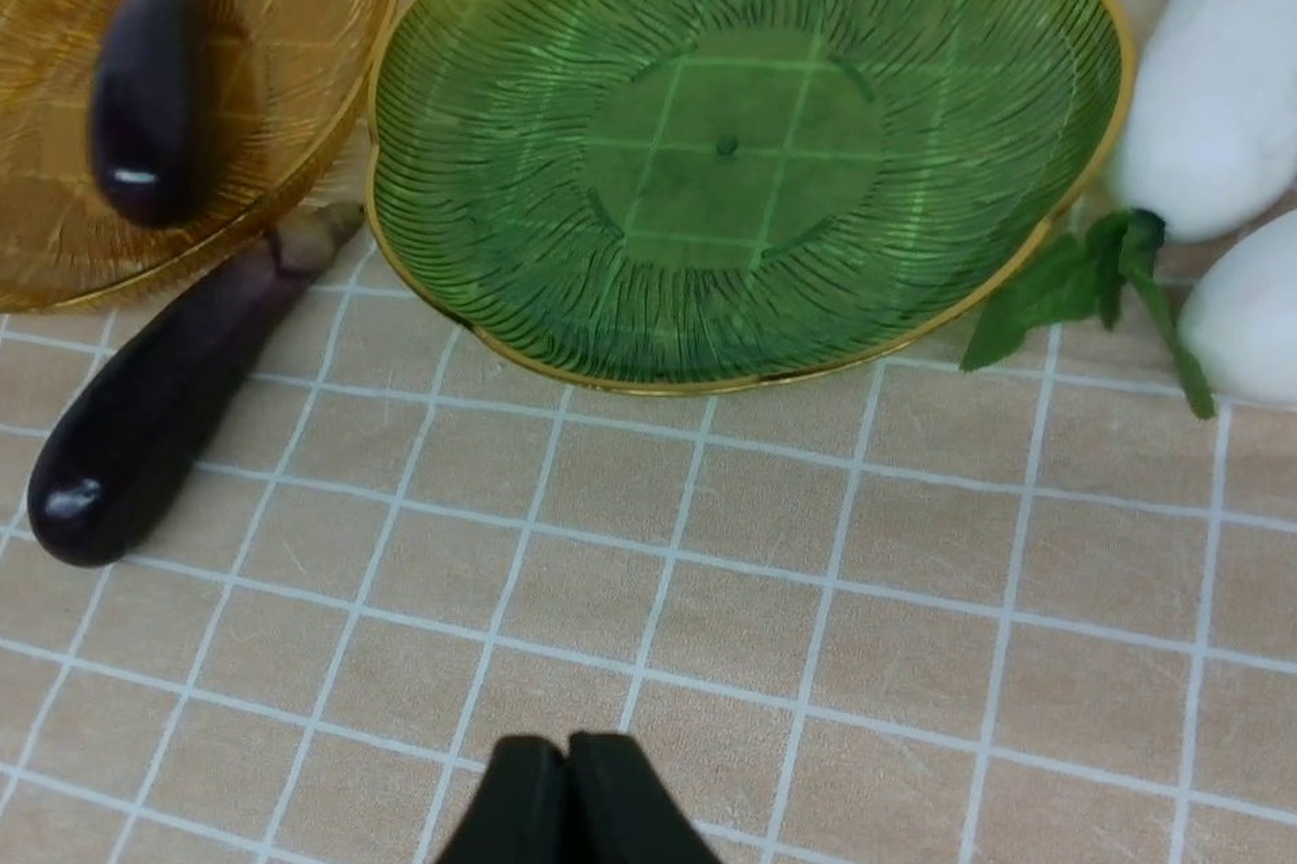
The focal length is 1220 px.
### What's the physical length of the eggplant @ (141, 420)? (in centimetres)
It comes to about 14.2 cm.

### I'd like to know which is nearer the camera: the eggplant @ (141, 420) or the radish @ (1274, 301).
Looks like the radish.

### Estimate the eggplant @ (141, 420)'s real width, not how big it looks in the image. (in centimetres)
Probably around 4.0 cm.

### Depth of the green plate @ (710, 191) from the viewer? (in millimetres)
Looks like 404 mm.

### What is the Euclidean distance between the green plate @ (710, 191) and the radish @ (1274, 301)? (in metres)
My estimate is 0.168 m.

